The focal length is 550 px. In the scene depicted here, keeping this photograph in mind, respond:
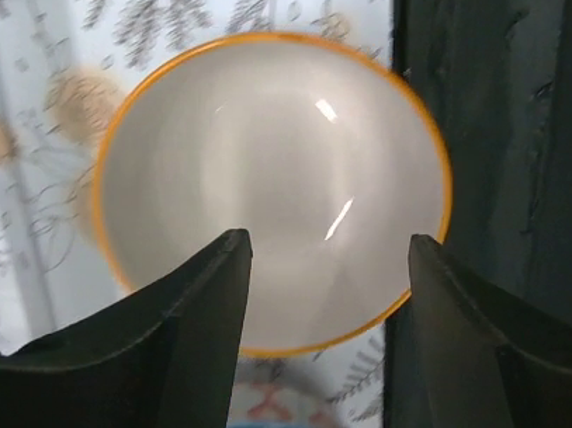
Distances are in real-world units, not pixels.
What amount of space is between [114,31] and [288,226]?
9.9cm

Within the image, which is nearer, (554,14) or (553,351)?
(553,351)

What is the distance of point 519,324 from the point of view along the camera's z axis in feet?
0.274

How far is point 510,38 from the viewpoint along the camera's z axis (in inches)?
8.10

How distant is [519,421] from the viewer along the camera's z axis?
0.200 feet

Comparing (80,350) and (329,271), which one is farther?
(329,271)

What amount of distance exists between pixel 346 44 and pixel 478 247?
11.1cm

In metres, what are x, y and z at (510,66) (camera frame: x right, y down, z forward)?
(0.090, -0.059, 0.210)

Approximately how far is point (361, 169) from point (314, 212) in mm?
27

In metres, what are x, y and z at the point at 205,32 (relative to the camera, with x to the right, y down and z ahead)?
(-0.029, -0.066, 0.199)

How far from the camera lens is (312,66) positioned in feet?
0.659

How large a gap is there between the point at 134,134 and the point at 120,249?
0.037 m

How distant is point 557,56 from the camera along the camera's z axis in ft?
0.684

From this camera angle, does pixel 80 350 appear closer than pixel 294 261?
Yes

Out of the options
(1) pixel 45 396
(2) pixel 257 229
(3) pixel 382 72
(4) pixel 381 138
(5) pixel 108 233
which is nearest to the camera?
(1) pixel 45 396

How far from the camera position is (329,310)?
20.6 cm

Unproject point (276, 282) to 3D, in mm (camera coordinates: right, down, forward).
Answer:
(-3, 27, 224)

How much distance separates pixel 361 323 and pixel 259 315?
0.040 m

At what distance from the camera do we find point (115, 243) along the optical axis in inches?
7.12

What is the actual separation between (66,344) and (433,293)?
2.68 inches

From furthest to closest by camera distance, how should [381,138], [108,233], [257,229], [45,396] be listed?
1. [257,229]
2. [381,138]
3. [108,233]
4. [45,396]

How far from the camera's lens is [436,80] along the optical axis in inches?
8.34

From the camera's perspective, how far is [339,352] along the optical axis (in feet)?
0.874
